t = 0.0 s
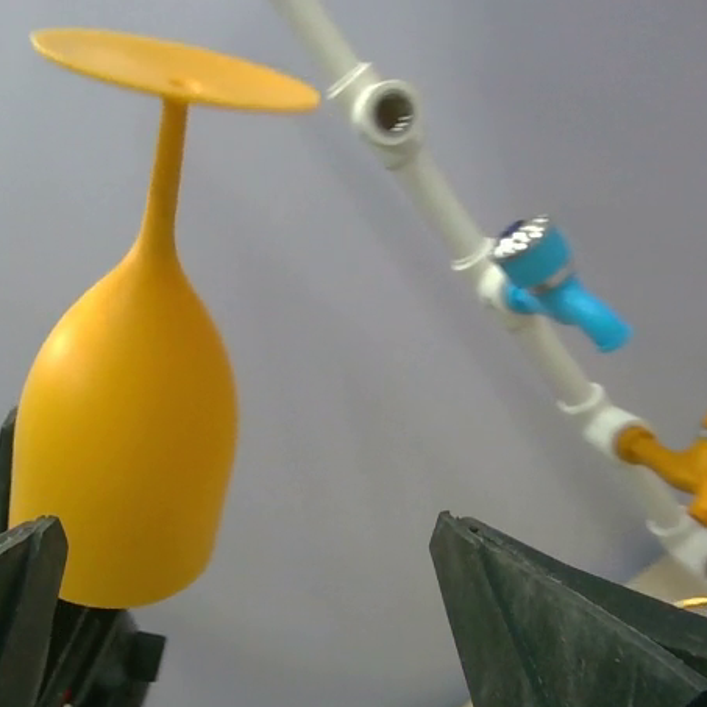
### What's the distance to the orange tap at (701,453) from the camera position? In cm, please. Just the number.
43.5

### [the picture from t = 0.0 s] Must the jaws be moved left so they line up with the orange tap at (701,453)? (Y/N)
N

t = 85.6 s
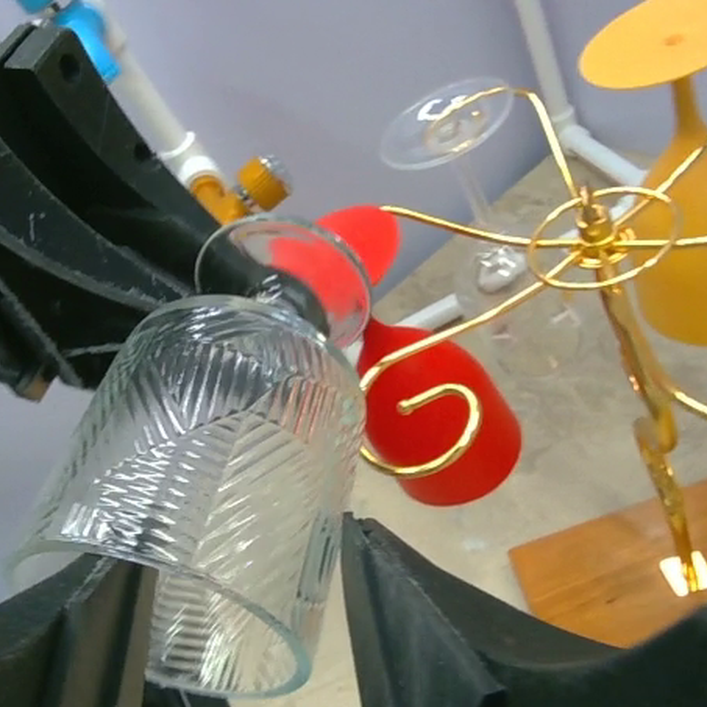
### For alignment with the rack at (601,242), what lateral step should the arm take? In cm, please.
right 13.9

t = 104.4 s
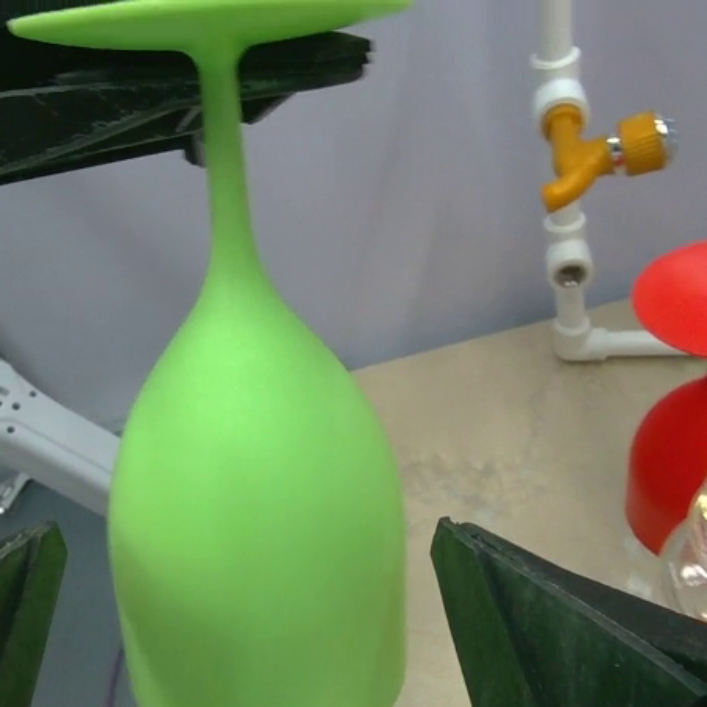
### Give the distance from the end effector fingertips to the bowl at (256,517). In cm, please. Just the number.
0.8

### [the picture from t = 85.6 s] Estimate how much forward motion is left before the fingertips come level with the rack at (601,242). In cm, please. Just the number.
14.2

